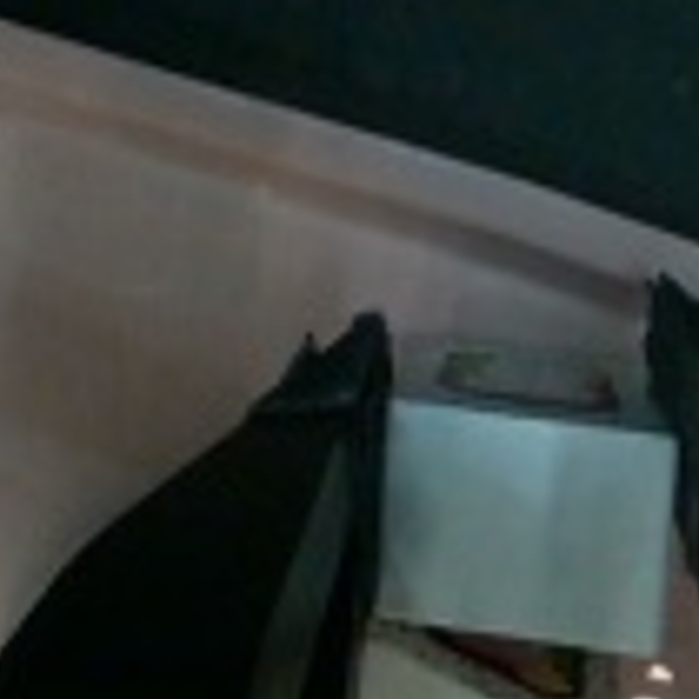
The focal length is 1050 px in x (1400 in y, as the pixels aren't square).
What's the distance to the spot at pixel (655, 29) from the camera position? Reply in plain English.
The spot at pixel (655, 29) has a depth from the camera of 6.1 inches.
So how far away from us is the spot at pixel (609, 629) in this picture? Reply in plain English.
The depth of the spot at pixel (609, 629) is 4.8 inches.
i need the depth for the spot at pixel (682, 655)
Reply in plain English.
Along the camera's viewing axis, the spot at pixel (682, 655) is 6.7 inches out.
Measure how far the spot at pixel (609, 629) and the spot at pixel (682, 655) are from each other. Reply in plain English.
The 3D distance between the spot at pixel (609, 629) and the spot at pixel (682, 655) comes to 2.2 inches.
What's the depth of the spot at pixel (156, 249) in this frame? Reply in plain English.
The spot at pixel (156, 249) appears at a camera distance of 7.3 inches.
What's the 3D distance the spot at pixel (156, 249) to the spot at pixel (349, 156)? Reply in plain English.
The segment joining the spot at pixel (156, 249) and the spot at pixel (349, 156) has a length of 1.6 inches.
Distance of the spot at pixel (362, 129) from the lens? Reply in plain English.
Along the camera's viewing axis, the spot at pixel (362, 129) is 6.8 inches out.
